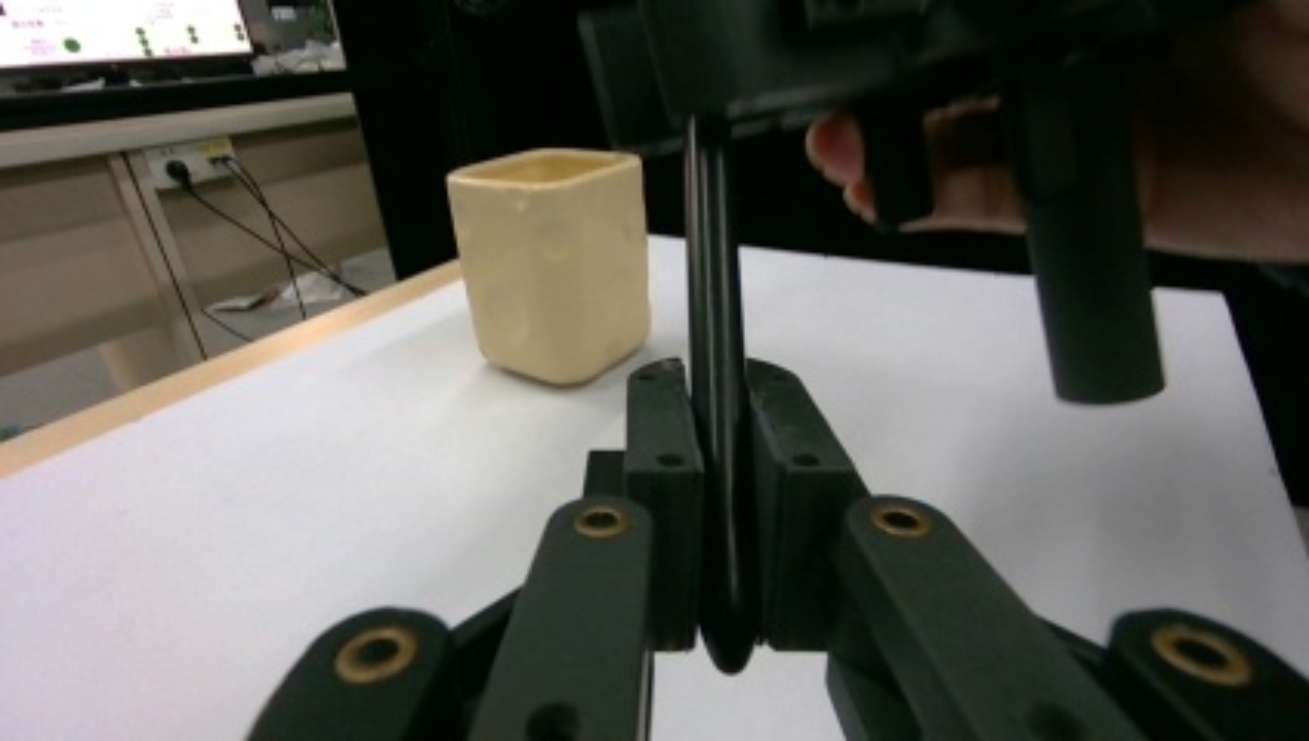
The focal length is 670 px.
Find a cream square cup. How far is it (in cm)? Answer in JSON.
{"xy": [547, 205], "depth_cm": 31.1}
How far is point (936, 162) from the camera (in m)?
0.180
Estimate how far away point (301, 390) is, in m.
0.375
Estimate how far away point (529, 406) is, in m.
0.345
